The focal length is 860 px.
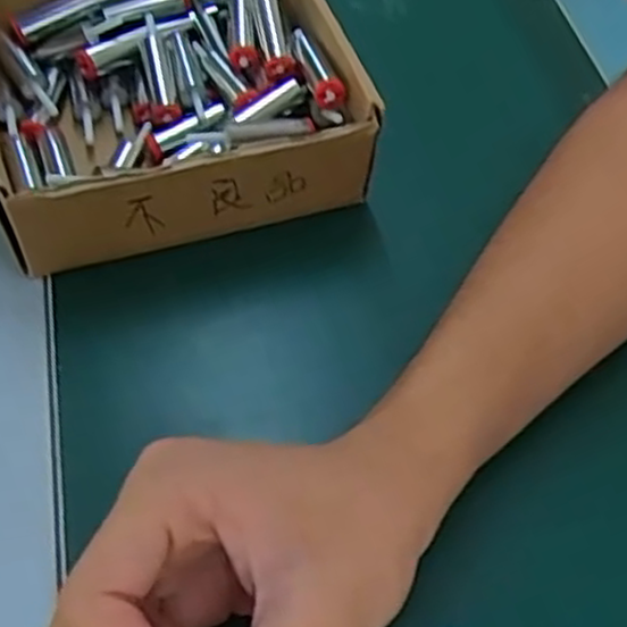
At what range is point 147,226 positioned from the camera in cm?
36.5

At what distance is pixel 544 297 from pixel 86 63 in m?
0.244

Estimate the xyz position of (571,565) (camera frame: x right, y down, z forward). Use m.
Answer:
(0.107, 0.104, 0.352)

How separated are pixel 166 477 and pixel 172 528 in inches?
0.55

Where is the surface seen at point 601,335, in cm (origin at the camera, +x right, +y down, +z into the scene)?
(11.1, 0.9, 33.0)

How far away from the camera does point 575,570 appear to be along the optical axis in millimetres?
352

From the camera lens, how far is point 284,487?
9.69 inches

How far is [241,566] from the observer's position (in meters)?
0.240

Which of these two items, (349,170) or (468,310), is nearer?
(468,310)

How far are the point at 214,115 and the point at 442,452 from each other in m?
0.215

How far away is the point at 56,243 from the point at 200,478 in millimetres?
156

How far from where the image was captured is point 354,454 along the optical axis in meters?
0.262

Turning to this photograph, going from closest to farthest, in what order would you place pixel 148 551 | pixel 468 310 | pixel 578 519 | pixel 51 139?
pixel 148 551, pixel 468 310, pixel 578 519, pixel 51 139

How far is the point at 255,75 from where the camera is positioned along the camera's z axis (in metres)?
0.412

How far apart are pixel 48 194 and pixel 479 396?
17.7cm

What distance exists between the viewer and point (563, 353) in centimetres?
31.8

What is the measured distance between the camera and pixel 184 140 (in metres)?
0.398

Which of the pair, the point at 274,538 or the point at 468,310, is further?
the point at 468,310

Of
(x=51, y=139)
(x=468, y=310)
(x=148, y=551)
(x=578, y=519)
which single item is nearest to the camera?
(x=148, y=551)

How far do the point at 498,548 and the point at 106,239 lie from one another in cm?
20.9

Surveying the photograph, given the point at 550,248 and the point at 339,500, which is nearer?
the point at 339,500

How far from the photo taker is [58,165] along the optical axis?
40.6 cm

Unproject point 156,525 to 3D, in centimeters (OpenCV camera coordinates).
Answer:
(-4.2, 5.7, 23.0)
